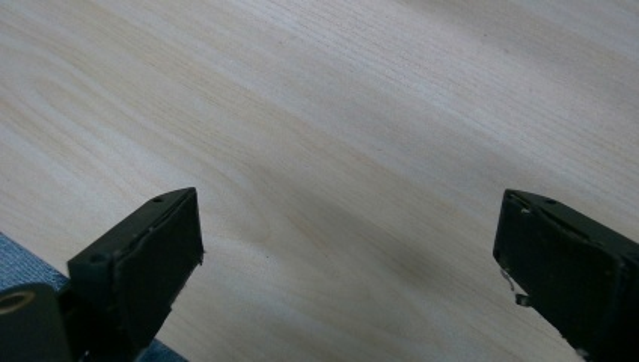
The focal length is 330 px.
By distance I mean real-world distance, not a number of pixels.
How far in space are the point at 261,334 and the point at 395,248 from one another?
0.063 meters

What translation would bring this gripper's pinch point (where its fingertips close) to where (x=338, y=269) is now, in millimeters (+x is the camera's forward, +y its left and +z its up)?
(16, 1, -28)

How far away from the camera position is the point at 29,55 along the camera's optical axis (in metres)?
0.145

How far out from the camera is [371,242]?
0.127 meters

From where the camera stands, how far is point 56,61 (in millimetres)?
143

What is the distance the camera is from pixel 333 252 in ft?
0.422

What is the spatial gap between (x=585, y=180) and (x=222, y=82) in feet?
0.477

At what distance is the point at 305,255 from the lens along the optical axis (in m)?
0.129

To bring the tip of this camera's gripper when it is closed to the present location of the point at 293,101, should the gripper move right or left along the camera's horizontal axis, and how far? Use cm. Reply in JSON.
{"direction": "left", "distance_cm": 1.9}

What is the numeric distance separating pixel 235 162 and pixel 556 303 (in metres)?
0.112

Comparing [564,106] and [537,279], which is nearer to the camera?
[537,279]

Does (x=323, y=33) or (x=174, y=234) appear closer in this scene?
(x=174, y=234)

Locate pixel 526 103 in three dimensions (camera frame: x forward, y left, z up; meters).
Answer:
(0.123, -0.079, 0.029)

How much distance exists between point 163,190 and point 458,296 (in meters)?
0.124

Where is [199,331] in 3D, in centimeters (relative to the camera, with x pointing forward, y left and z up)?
(13.2, 4.8, -6.1)

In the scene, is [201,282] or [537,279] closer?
[537,279]

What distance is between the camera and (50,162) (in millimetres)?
141

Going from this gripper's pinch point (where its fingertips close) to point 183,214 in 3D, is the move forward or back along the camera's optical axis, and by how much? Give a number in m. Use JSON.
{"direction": "back", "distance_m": 0.032}

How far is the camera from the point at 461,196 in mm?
125

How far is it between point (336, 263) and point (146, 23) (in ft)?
0.423

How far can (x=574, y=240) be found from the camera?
0.064m

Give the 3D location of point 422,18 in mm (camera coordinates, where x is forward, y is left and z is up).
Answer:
(128, -41, 64)

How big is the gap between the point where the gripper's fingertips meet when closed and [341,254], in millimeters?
27

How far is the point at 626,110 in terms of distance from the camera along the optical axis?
12.0 centimetres
